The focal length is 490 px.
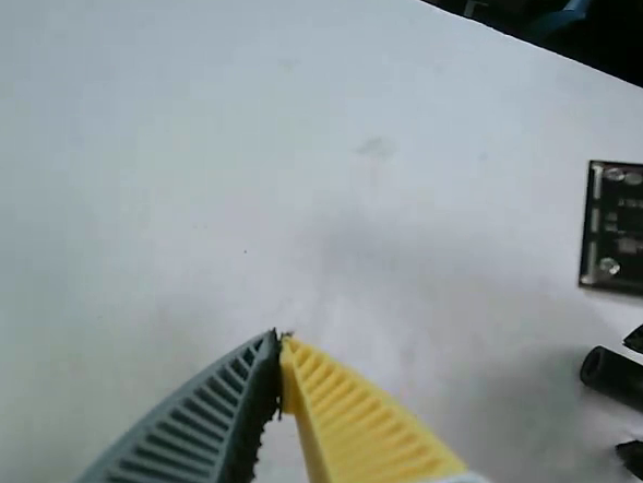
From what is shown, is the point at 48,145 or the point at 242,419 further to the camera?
the point at 48,145

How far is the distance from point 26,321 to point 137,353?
52mm

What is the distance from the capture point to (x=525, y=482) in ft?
0.625

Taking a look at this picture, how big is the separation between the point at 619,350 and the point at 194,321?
0.196 metres

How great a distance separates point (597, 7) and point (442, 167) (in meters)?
0.465

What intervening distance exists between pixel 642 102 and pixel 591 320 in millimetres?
220

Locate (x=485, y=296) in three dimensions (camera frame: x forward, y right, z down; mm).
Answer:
(244, 80, 27)

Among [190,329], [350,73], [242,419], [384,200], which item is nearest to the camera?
[242,419]

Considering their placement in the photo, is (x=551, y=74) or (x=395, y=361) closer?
(x=395, y=361)

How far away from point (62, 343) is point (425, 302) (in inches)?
6.43

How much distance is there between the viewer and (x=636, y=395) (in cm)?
20.7

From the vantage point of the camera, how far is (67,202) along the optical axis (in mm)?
257

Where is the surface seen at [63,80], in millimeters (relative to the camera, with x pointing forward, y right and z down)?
(323, -169, -106)

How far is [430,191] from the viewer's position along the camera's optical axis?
0.942 ft

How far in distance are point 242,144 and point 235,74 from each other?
7.3cm

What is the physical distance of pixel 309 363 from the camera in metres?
0.118

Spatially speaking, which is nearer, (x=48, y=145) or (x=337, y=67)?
(x=48, y=145)

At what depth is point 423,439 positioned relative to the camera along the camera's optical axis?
3.62 inches

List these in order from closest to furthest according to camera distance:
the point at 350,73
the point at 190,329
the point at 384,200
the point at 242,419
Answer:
the point at 242,419 → the point at 190,329 → the point at 384,200 → the point at 350,73

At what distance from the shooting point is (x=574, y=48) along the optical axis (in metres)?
0.635

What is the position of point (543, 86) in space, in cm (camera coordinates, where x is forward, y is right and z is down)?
(36.8, 16.4, -11.4)

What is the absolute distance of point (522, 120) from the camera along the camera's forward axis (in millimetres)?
339

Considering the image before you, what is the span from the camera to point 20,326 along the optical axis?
21.2 cm
